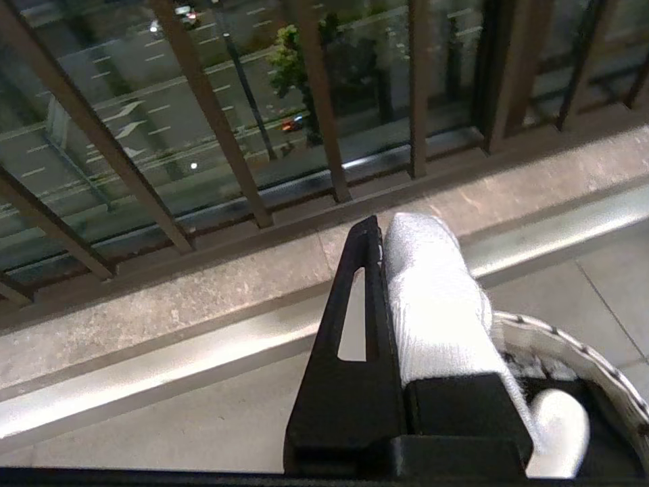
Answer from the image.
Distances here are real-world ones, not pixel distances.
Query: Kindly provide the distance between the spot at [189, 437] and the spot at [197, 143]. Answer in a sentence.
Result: The distance separating the spot at [189, 437] and the spot at [197, 143] is roughly 0.602 metres.
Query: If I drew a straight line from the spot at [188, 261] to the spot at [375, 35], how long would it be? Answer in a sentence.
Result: Going straight from the spot at [188, 261] to the spot at [375, 35] covers 0.429 metres.
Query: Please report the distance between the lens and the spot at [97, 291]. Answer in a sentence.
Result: The spot at [97, 291] appears at a camera distance of 0.700 metres.
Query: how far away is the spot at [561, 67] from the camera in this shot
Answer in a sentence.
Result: The z-distance from the camera to the spot at [561, 67] is 0.649 metres.
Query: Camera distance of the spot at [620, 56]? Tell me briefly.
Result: The spot at [620, 56] is at a depth of 0.667 metres.
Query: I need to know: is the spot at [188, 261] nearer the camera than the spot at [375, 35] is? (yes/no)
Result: No.
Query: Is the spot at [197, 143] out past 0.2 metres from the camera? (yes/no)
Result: Yes.
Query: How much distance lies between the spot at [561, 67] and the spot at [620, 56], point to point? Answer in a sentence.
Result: The segment joining the spot at [561, 67] and the spot at [620, 56] has a length of 0.112 metres.
